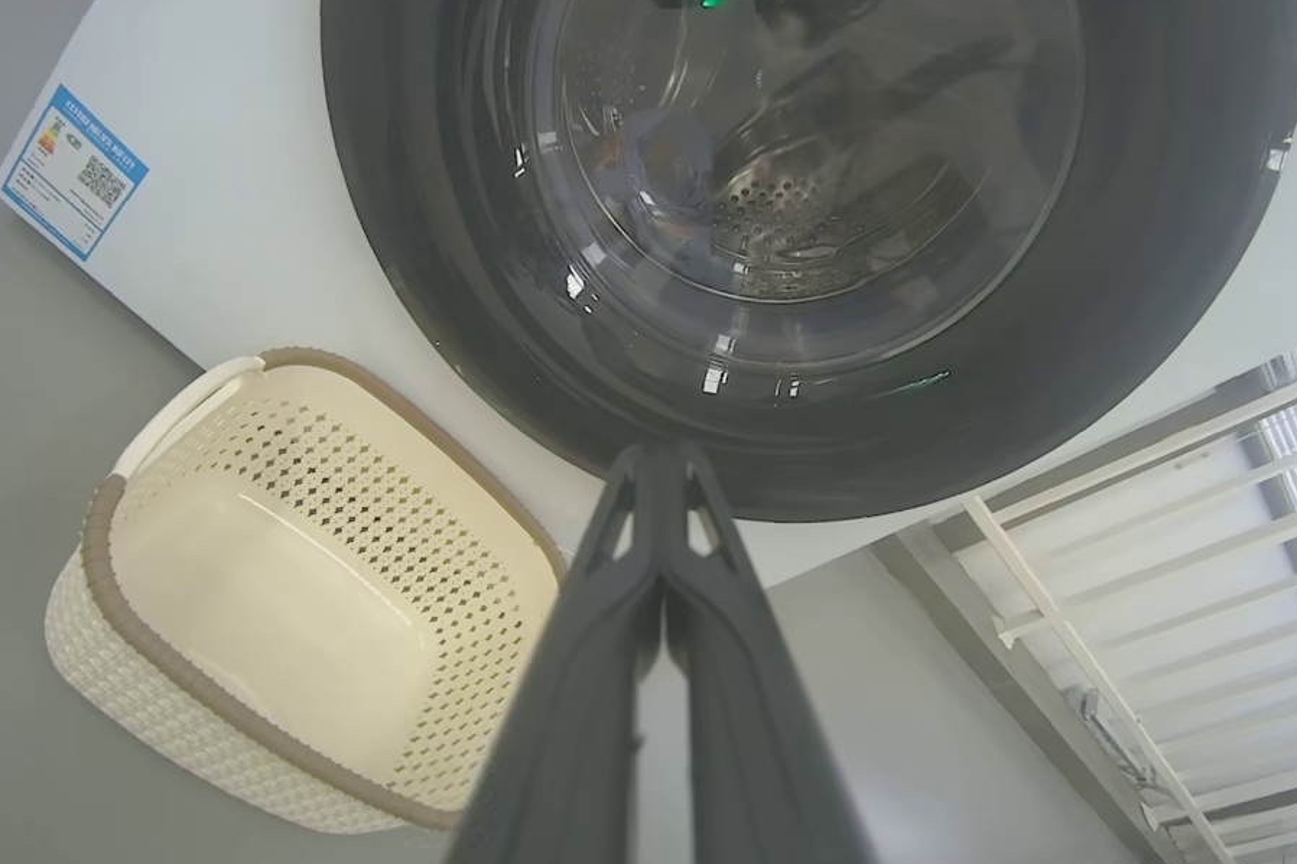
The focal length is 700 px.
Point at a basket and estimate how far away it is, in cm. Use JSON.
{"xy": [306, 587], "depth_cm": 50.0}
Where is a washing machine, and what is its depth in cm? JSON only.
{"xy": [806, 150], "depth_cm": 39.5}
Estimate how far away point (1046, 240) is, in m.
0.368
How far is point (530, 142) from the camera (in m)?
0.391
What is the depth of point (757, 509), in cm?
44.8
